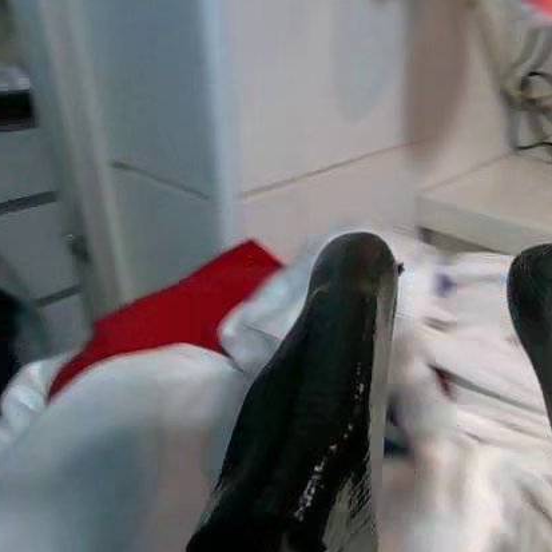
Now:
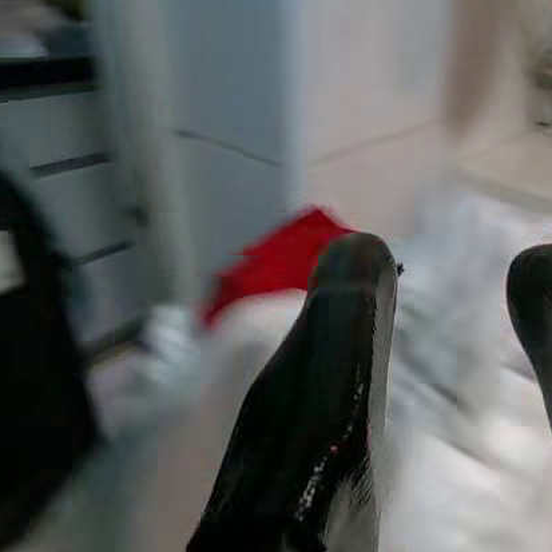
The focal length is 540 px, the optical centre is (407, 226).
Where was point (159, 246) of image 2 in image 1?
[101, 284]
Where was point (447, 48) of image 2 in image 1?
[402, 71]
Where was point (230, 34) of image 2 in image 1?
[153, 59]
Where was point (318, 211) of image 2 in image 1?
[250, 247]
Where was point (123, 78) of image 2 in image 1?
[55, 108]
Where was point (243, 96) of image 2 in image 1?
[171, 125]
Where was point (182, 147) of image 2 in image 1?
[118, 180]
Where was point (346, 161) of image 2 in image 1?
[287, 191]
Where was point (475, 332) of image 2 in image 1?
hidden
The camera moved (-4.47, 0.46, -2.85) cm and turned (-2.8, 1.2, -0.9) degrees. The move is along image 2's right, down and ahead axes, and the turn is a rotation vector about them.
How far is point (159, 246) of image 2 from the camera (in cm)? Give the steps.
Match in image 1: (101, 284)
Lens distortion: small
Corrected for the turn = (101, 284) rotated by (2.8, -1.2, 0.9) degrees = (86, 253)
Shift in x = 86 - 159 = -73 px
Pixels from centre = 86 - 407 = -321 px
Depth = (focal length * move right - pixels from centre * move ahead) / shift = (540 * (-4.47) - (-321) * (-2.85)) / (-73) = (-2413.8 - 914.85) / (-73) = -3328.65 / (-73) = 45.6 cm
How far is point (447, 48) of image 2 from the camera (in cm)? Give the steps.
Match in image 1: (402, 71)
Lens distortion: small
Corrected for the turn = (402, 71) rotated by (2.8, -1.2, 0.9) degrees = (393, 42)
Shift in x = 393 - 447 = -54 px
Pixels from centre = 393 - 407 = -14 px
Depth = (focal length * move right - pixels from centre * move ahead) / shift = (540 * (-4.47) - (-14) * (-2.85)) / (-54) = (-2413.8 - 39.9) / (-54) = -2453.7 / (-54) = 45.4 cm
